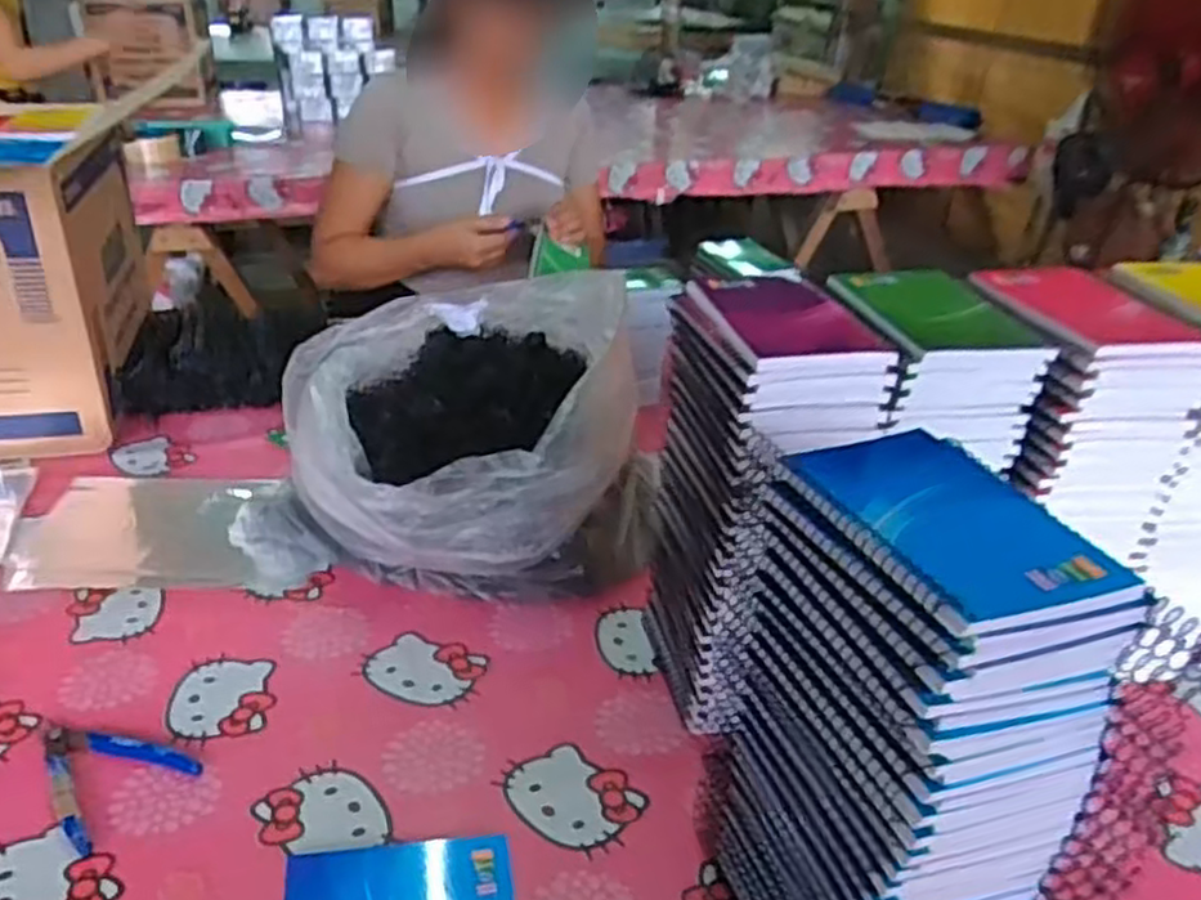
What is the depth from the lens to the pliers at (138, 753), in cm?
60.7
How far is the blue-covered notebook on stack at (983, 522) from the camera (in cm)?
39.1
